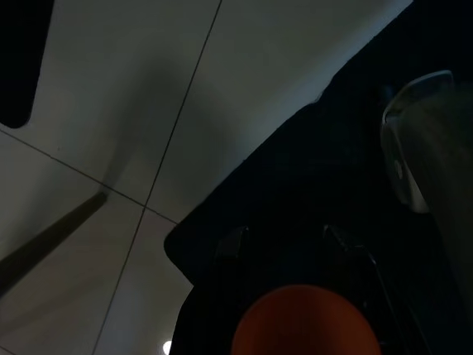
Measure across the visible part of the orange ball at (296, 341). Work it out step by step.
Real span ≈ 2.8 cm
Opposite edges: (233, 341), (377, 341)
Apparent span = 377 − 233 = 144 px
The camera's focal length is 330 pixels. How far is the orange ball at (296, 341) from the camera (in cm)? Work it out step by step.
Depth = focal length × real span ÷ apparent span = 330 × 2.8 ÷ 144 = 6.4 cm
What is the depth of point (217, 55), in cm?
53.3
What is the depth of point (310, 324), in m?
0.07
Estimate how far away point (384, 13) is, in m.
0.47
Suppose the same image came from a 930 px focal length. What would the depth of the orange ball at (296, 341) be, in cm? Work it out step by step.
Depth = focal length × real span ÷ apparent span = 930 × 2.8 ÷ 144 = 18.1 cm
